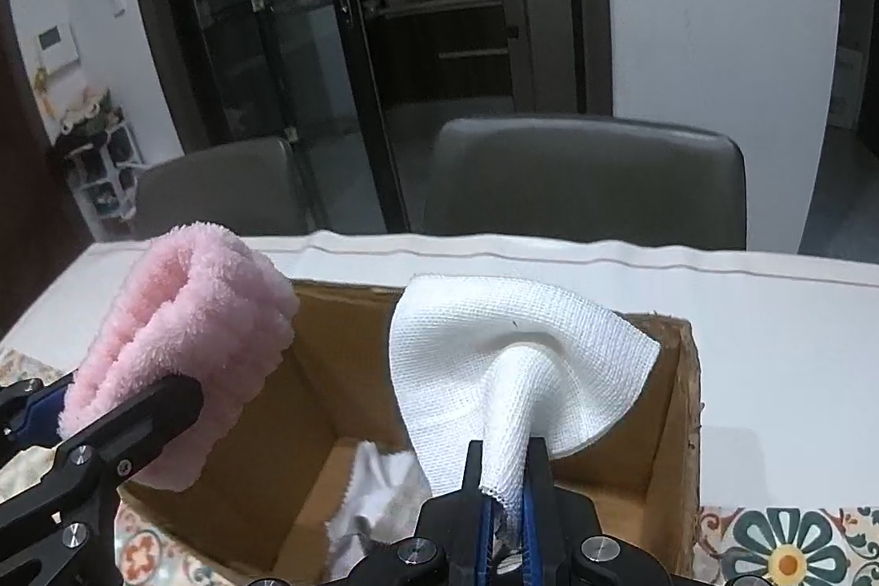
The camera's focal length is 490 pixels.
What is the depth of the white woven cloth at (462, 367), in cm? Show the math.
Actual size ≈ 6.3 cm
Edge pixels: (390, 325), (592, 443)
Size in pixels = √((592 − 390)² + (443 − 325)²) = 234 px
Distance = focal length × actual size ÷ size in pixels = 490 × 6.3 ÷ 234 = 13.2 cm
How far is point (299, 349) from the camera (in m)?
0.284
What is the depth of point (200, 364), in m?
0.129
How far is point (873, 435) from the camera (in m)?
0.293
